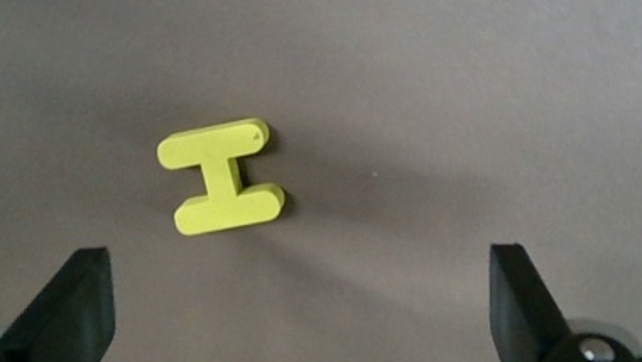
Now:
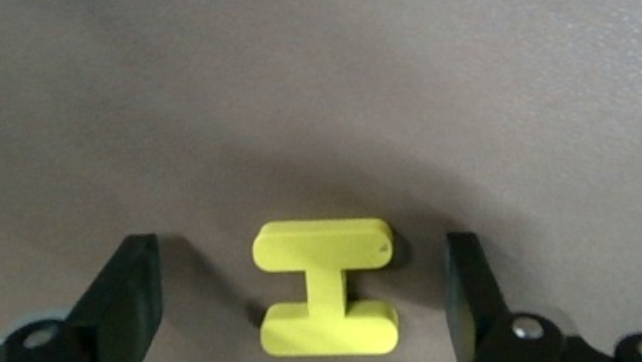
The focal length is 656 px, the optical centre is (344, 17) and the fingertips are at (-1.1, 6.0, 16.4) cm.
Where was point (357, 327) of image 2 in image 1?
[247, 202]
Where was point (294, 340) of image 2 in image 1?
[201, 220]
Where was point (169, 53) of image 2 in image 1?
[73, 14]
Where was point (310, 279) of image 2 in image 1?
[204, 170]
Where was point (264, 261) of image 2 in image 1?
[167, 162]
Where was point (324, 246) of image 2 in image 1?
[212, 142]
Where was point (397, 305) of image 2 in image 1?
[282, 184]
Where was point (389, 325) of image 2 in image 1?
[272, 197]
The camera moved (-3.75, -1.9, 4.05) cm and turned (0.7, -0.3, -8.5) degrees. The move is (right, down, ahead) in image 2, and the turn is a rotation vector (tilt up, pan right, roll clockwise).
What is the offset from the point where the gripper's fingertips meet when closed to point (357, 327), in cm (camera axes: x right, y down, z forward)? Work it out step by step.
Match in image 1: (247, 202)
Lens distortion: small
Corrected for the turn = (247, 202) rotated by (-0.7, 0.3, 8.5) degrees = (223, 194)
Disparity in x = 223 − 357 = -134 px
Pixels from centre = 223 − 344 = -121 px
Depth = (focal length × move right − pixels from centre × move ahead) ÷ disparity = (656 × (-3.75) − (-121) × 4.05) ÷ (-134) = (-2460 − (-490.05)) ÷ (-134) = -1969.95 ÷ (-134) = 14.7 cm
Right of the camera = (x − centre x) × depth ÷ focal length = (357 − 344) × 14.7 ÷ 656 = 0.3 cm
Down from the camera = (y − centre y) × depth ÷ focal length = (327 − 17) × 14.7 ÷ 656 = 6.9 cm
From the fingertips = (right, down, depth) − fingertips = (0.3, 6.9, 14.7) − (-1.1, 6.0, 16.4) = (1.4, 0.9, -1.7) cm
Between the fingers? yes
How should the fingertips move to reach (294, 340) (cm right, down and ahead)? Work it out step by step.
Match in image 1: (201, 220)
Lens distortion: small
Corrected for the turn = (201, 220) rotated by (-0.7, 0.3, 8.5) degrees = (175, 205)
Disparity in y = 205 − 340 = -135 px
Pixels from centre = 205 − 17 = 188 px
Depth = (focal length × move down − pixels from centre × move ahead) ÷ disparity = (656 × (-1.9) − 188 × 4.05) ÷ (-135) = (-1246.4 − 761.4) ÷ (-135) = -2007.8 ÷ (-135) = 14.9 cm
Right of the camera = (x − centre x) × depth ÷ focal length = (294 − 344) × 14.9 ÷ 656 = -1.1 cm
Down from the camera = (y − centre y) × depth ÷ focal length = (340 − 17) × 14.9 ÷ 656 = 7.3 cm
From the fingertips = (right, down, depth) − fingertips = (-1.1, 7.3, 14.9) − (-1.1, 6.0, 16.4) = (0.0, 1.3, -1.5) cm
Between the fingers? maybe
